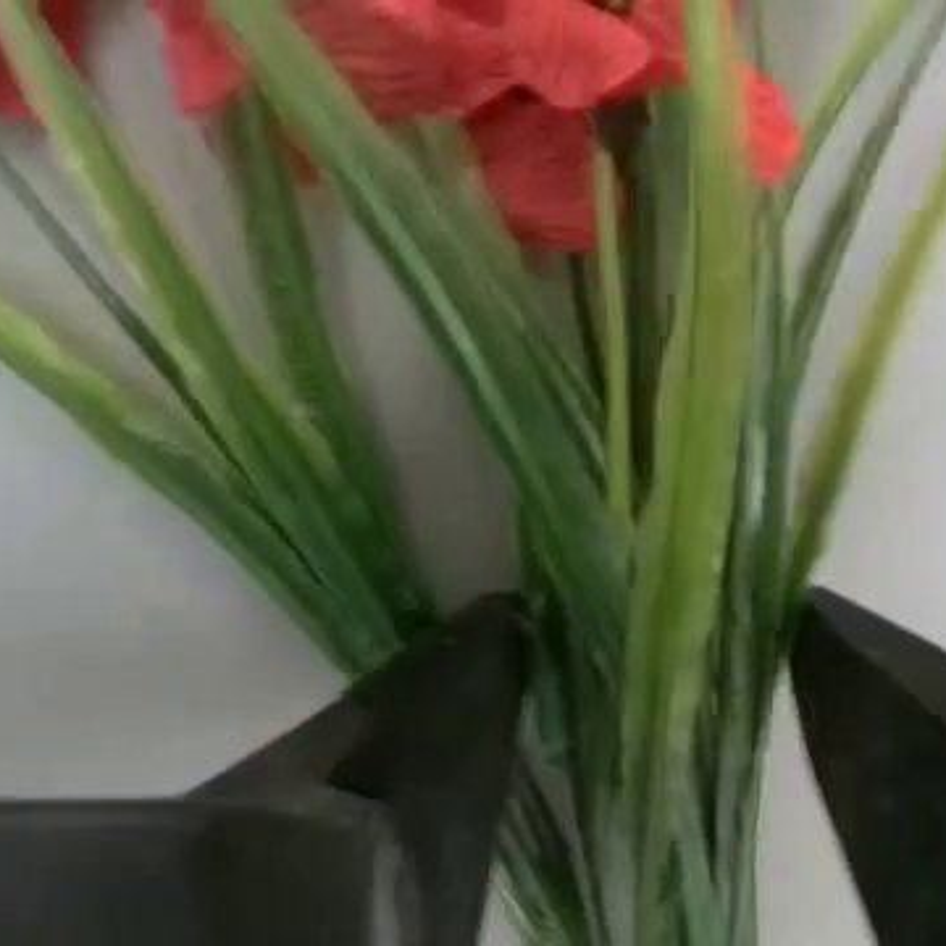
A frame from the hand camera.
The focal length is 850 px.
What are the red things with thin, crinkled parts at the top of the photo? Flower petals
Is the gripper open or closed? Open
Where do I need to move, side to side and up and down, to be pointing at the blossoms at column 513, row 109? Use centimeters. Go 1.6 centimeters to the left and 6.2 centimeters up.
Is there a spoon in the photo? No
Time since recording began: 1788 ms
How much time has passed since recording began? 1788 ms have passed since recording began.
